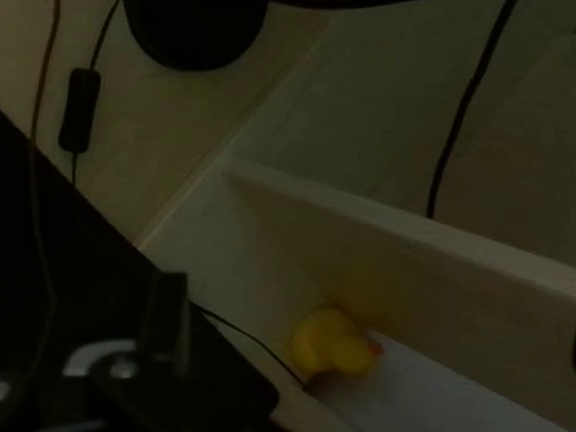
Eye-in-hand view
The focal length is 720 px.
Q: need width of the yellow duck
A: about 71 millimetres
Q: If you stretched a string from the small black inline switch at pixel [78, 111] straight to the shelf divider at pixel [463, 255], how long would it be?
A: about 285 millimetres
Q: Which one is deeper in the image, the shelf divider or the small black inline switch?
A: the small black inline switch
